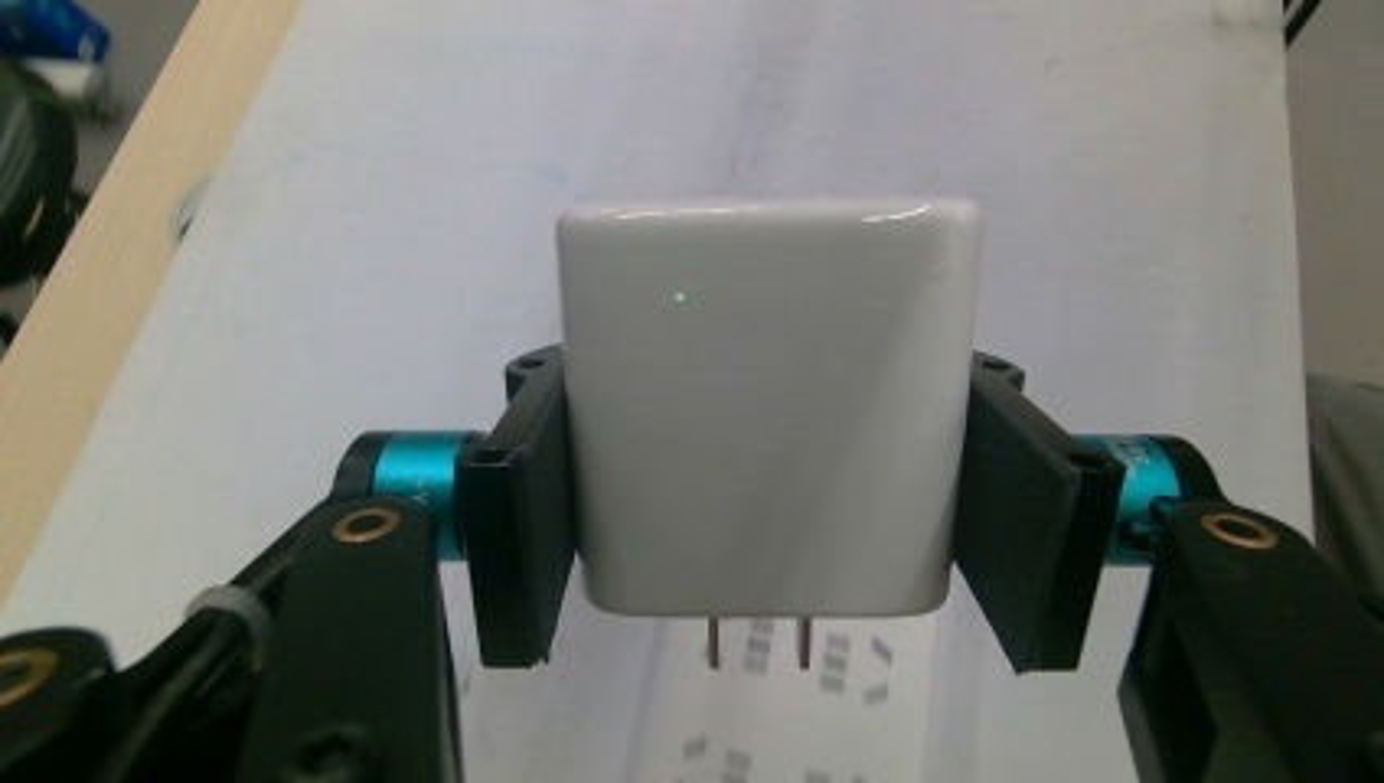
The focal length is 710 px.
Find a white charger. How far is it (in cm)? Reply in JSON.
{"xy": [765, 318], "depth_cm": 8.2}
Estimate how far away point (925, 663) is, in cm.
22.3
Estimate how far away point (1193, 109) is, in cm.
31.0
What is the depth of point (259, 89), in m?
0.38
